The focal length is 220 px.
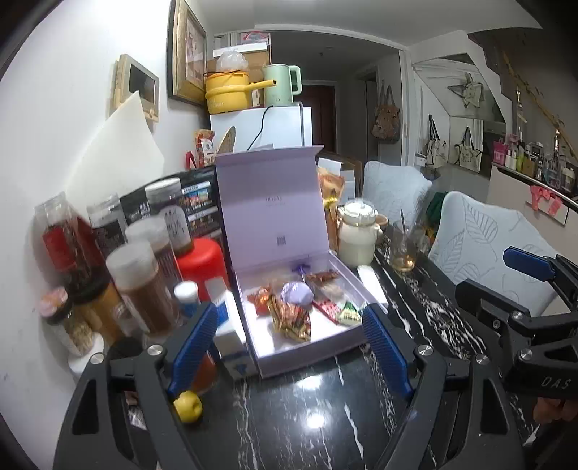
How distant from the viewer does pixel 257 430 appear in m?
0.22

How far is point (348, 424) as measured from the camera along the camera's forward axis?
0.22 meters

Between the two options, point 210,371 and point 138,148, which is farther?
point 138,148

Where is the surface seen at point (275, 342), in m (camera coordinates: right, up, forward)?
(-0.022, -0.167, 0.356)

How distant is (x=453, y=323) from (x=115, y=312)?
61.0 cm

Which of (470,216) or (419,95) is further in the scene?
(419,95)

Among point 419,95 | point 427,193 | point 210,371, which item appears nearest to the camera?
point 210,371

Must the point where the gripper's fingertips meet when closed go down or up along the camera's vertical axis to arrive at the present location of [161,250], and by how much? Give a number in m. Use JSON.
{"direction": "up", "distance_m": 0.028}

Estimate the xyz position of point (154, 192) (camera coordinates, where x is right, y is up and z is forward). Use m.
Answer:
(-0.190, 0.074, 0.270)

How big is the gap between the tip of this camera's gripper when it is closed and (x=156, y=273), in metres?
0.16

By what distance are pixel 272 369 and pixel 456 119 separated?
8.937 feet

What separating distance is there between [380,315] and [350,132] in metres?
3.78

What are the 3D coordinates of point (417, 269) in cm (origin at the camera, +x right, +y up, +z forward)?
(34.1, -6.6, 51.2)

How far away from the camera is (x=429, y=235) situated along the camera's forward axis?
78.83 inches

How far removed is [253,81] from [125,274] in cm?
117.9

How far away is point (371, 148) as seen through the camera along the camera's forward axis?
9.271 feet

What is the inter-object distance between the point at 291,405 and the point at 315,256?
323 millimetres

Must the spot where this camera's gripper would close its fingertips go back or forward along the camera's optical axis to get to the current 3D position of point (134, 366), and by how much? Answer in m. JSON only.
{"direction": "back", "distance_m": 0.071}

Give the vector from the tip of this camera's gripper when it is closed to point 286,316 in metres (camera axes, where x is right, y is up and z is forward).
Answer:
(-0.002, -0.081, 0.218)

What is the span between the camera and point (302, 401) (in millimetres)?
259

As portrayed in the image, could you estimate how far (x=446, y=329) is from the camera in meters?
0.33

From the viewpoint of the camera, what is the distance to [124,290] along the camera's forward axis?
0.602 ft

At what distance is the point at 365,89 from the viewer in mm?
2513

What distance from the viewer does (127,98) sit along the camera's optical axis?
1.055 feet

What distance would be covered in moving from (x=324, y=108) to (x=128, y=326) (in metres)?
4.12

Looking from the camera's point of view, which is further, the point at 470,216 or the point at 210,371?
the point at 470,216

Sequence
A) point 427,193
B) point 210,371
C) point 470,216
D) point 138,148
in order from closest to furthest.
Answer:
point 210,371, point 138,148, point 470,216, point 427,193
